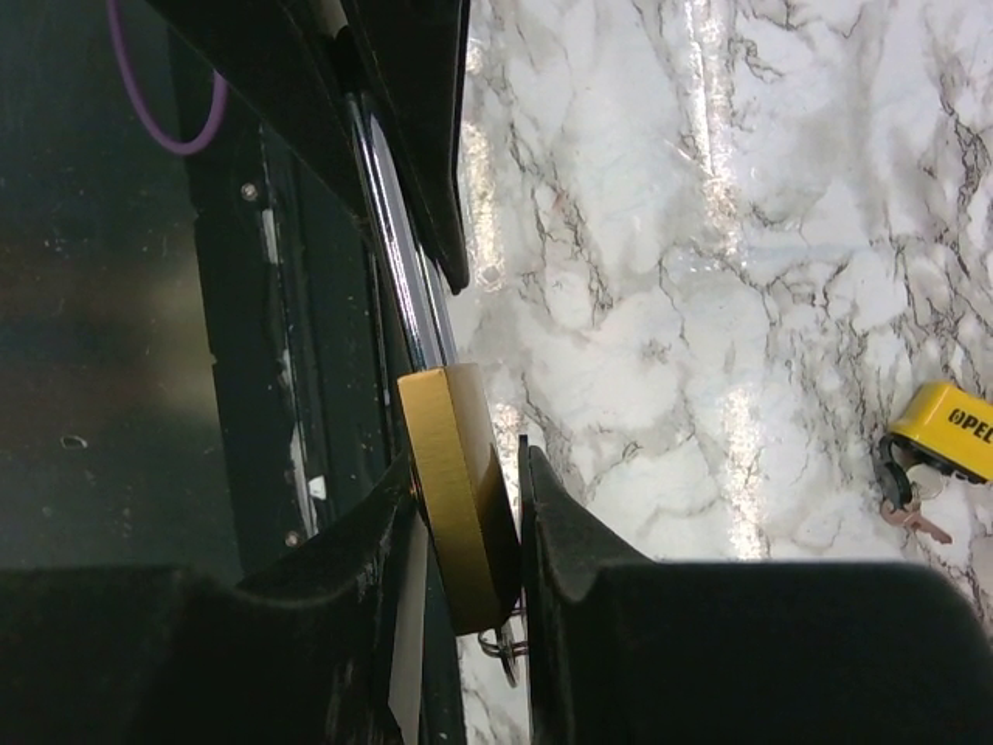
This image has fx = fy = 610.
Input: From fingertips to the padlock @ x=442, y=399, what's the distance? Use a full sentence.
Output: Right now, the padlock @ x=442, y=399 is 5.0 cm from the gripper tips.
